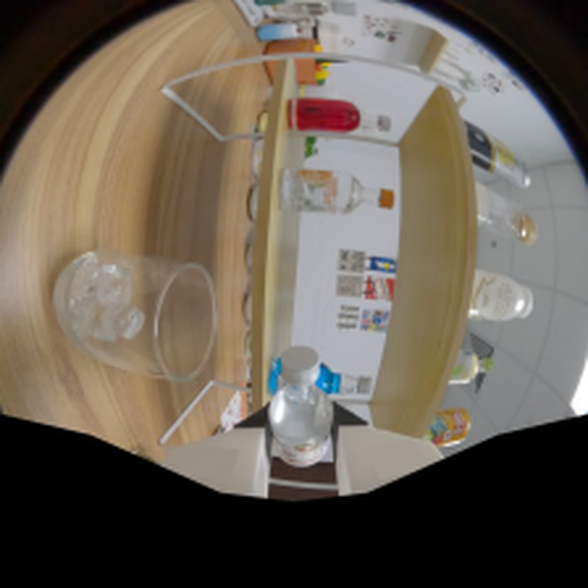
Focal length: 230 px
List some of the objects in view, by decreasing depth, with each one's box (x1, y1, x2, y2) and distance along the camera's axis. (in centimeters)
orange can: [425, 407, 470, 446], 19.6 cm
red bottle: [289, 97, 360, 134], 15.8 cm
ice cube: [97, 265, 131, 310], 8.6 cm
ice cube: [92, 310, 118, 341], 8.2 cm
ice cube: [116, 307, 144, 339], 8.0 cm
clear glass cup: [52, 252, 218, 383], 8.0 cm

